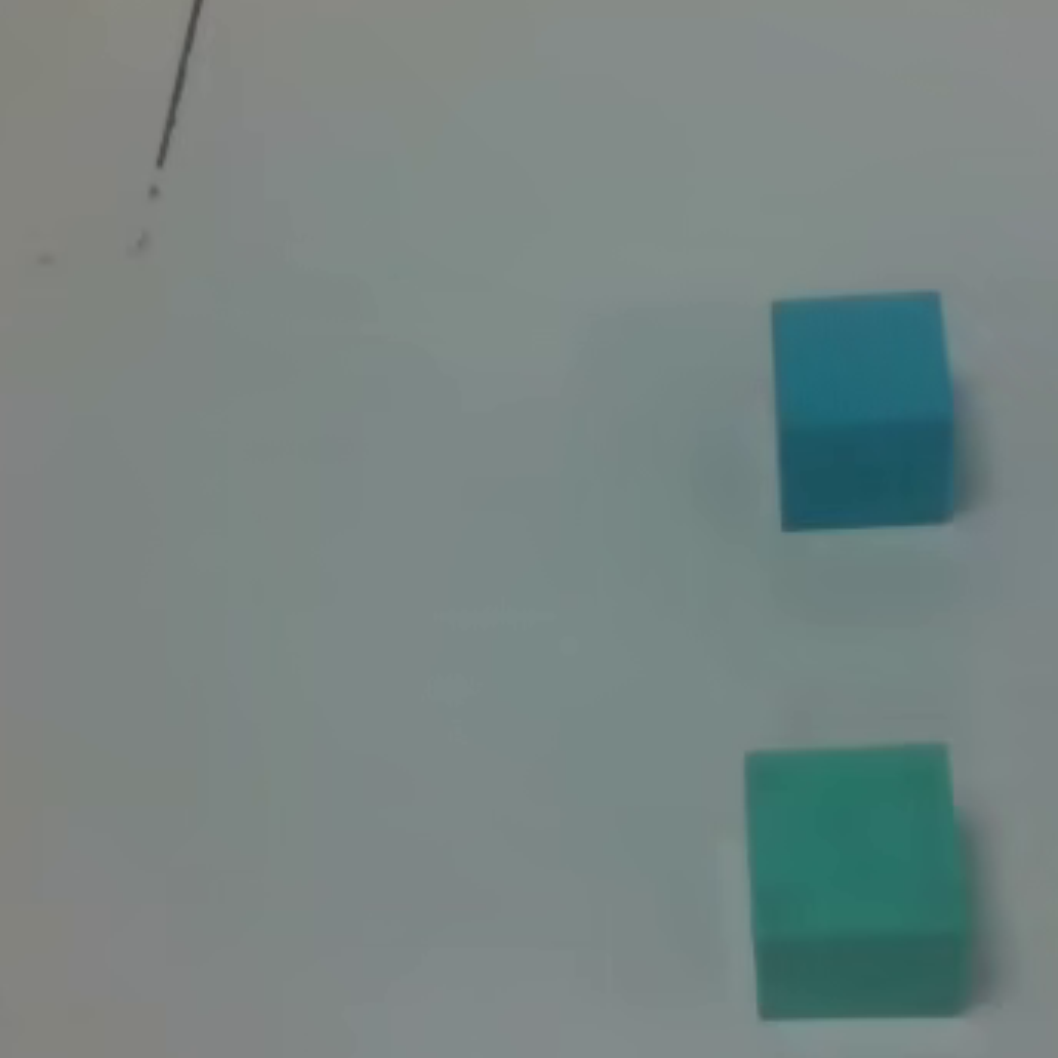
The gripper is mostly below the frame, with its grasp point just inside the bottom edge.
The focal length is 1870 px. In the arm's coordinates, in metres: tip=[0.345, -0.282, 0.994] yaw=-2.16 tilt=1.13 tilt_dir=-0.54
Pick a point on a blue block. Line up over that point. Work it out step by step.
Blue block: pixel (856, 361)
Where the gripper would land: below the image
Error right in the image ≈ 0.050 m
Error up in the image ≈ 0.229 m
Image right, in the arm's axes = (cos(yaw), sin(yaw)) = (cos(-2.16), sin(-2.16)) = (-0.556, -0.831)
Image up, in the arm's axes = (-sin(yaw), cos(yaw)) = (0.831, -0.556)
Move = error right · image right + error up · image up = 0.050 · (-0.556, -0.831) + 0.229 · (0.831, -0.556) = (0.162, -0.169) m
Goal = tip + move = (0.345, -0.282) + (0.162, -0.169) = (0.507, -0.451) m
Length of the move = √(0.162² + (-0.169)²) = 0.234 m
Lined up to begin with (within 0.02 m)? 0.234 ≥ 0.02, so no
